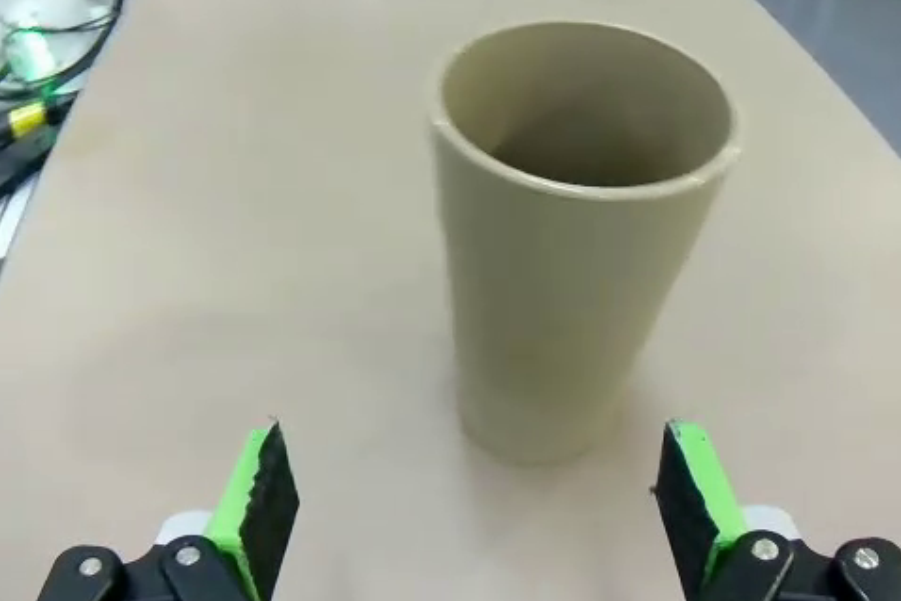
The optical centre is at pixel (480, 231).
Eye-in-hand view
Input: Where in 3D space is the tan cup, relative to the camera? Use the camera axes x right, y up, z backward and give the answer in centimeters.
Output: (3.6, 3.4, -23.2)
